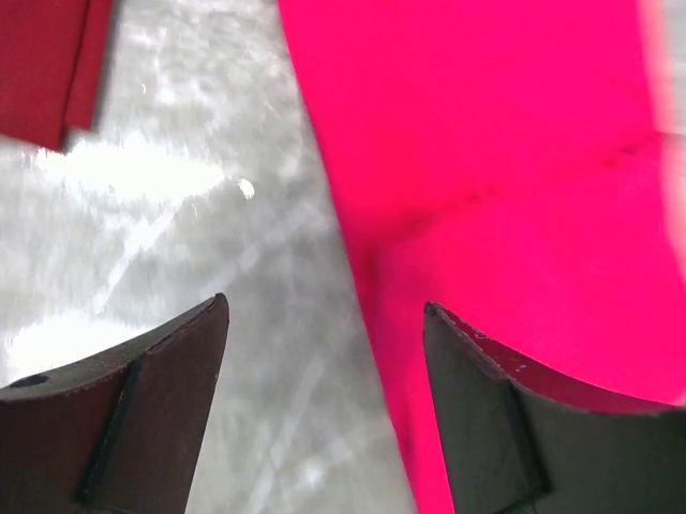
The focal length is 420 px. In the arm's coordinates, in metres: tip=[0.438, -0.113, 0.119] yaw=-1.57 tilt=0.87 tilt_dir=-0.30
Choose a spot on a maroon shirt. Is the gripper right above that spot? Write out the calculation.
Maroon shirt: pixel (48, 64)
Going straight down, the gripper lands at: (275, 278)
Error right in the image: about -0.106 m
Error up in the image: about 0.101 m
Image right, in the arm's axes = (cos(yaw), sin(yaw)) = (cos(-1.57), sin(-1.57)) = (0.001, -1.000)
Image up, in the arm's axes = (-sin(yaw), cos(yaw)) = (1.000, 0.001)
Move = error right * image right + error up * image up = -0.106 * (0.001, -1.000) + 0.101 * (1.000, 0.001) = (0.101, 0.106) m
Target = tip + move = (0.438, -0.113) + (0.101, 0.106) = (0.539, -0.007) m
Distance to move = sqrt(0.101^2 + 0.106^2) = 0.146 m
Lined up (within 0.02 m)? 0.146 >= 0.02, so no
